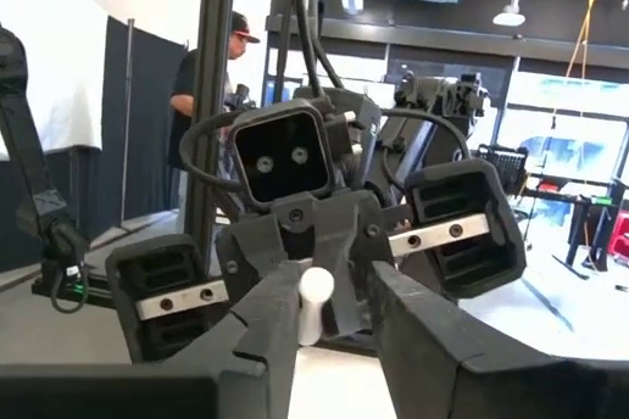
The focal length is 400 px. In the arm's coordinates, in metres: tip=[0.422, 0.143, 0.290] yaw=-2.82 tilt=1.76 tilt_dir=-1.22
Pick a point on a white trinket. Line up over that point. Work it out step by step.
White trinket: at (316, 290)
Going straight down, the gripper lands at: (336, 327)
Gap right in the picture ~ -0.007 m
Gap up in the picture ~ -0.005 m, after correcting for the viewing angle (in raw pixels, the point is above the landing spot)
Picture right, in the arm's axes = (cos(yaw), sin(yaw)) = (cos(-2.82), sin(-2.82)) = (-0.949, -0.316)
Picture up, in the arm's axes = (-sin(yaw), cos(yaw)) = (0.316, -0.949)
Move = gap right * picture right + gap up * picture up = -0.007 * (-0.949, -0.316) + (-0.005) * (0.316, -0.949) = (0.005, 0.007) m
New position = tip + move = (0.422, 0.143) + (0.005, 0.007) = (0.427, 0.150) m
Distance to move = sqrt(0.005**2 + 0.007**2) = 0.009 m
Lined up already (within 0.02 m)? 0.009 < 0.02, so yes
